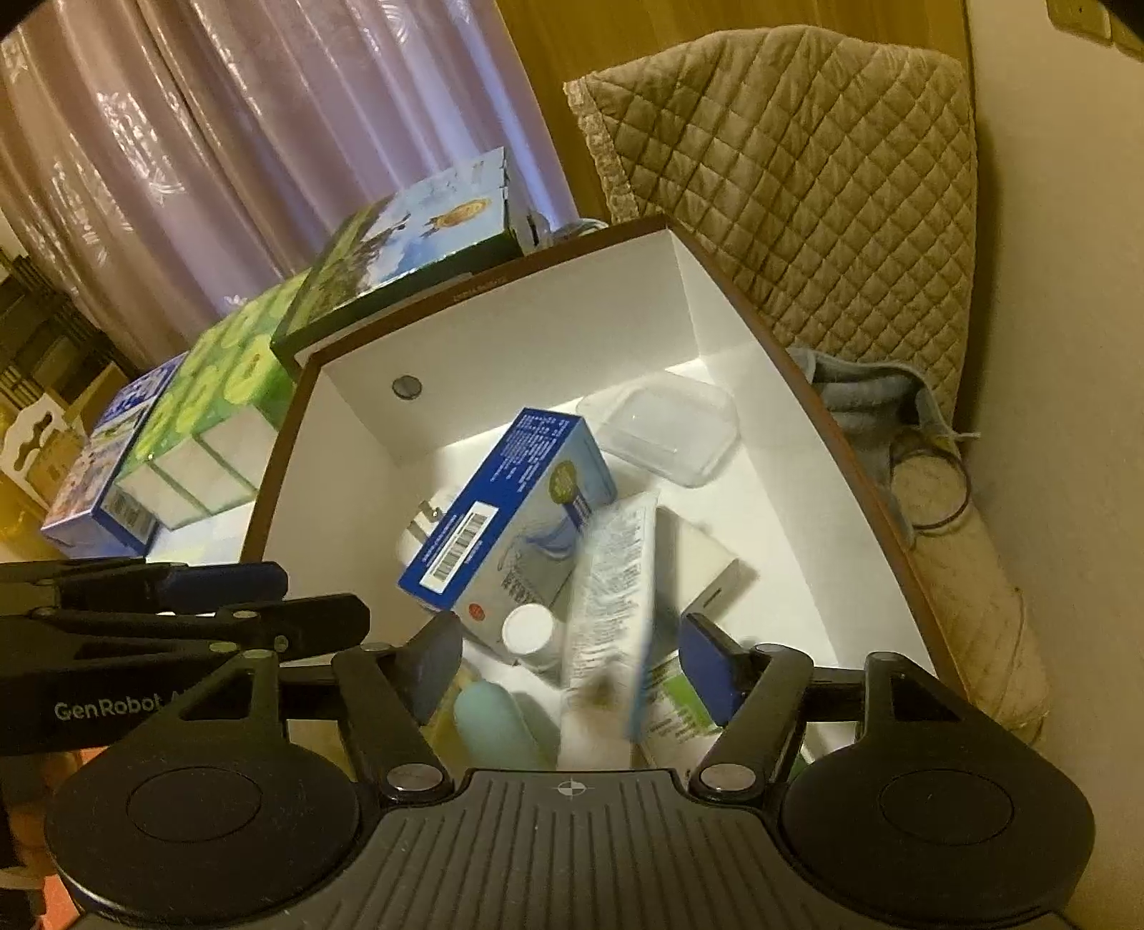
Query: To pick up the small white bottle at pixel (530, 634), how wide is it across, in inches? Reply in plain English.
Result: In reality, the small white bottle at pixel (530, 634) is 1.2 in wide.
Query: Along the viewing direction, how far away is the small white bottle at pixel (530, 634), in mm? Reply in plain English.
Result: Seen from the camera, the small white bottle at pixel (530, 634) lies at a depth of 230 mm.
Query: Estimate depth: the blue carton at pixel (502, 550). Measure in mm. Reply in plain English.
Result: In camera coordinates, the blue carton at pixel (502, 550) has a depth of 246 mm.
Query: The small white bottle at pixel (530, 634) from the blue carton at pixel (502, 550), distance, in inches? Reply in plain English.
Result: The small white bottle at pixel (530, 634) and the blue carton at pixel (502, 550) are 1.6 in apart.
